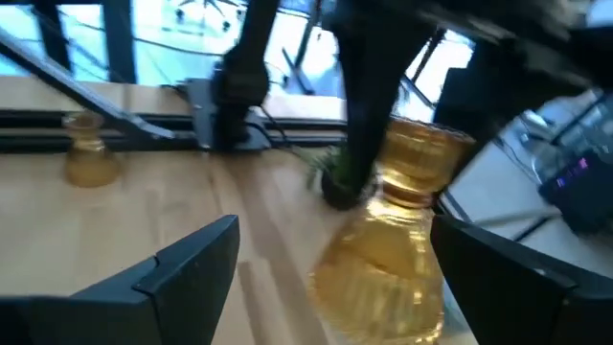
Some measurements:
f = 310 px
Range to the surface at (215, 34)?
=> ~2577 millimeters
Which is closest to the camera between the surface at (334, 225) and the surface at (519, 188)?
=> the surface at (334, 225)
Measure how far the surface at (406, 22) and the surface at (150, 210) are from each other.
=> ~425 millimeters
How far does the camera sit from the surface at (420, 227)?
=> ~132 millimeters
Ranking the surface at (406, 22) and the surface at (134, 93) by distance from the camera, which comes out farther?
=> the surface at (134, 93)
